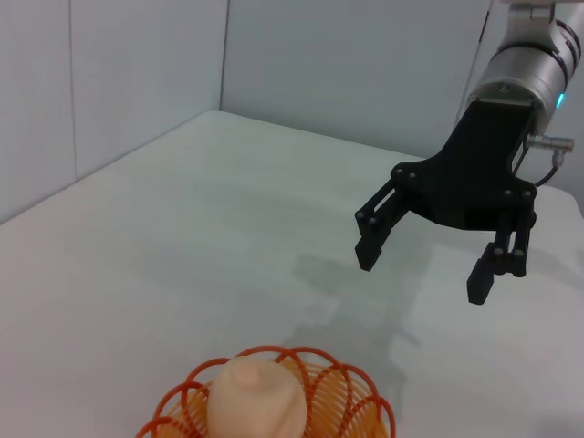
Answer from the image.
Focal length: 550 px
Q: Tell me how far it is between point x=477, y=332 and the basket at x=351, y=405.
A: 20.4 centimeters
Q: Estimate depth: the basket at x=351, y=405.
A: 34.1 centimeters
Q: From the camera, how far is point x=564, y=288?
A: 59.5 centimeters
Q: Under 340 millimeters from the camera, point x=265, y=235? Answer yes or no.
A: no
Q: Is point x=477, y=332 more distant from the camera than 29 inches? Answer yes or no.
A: no
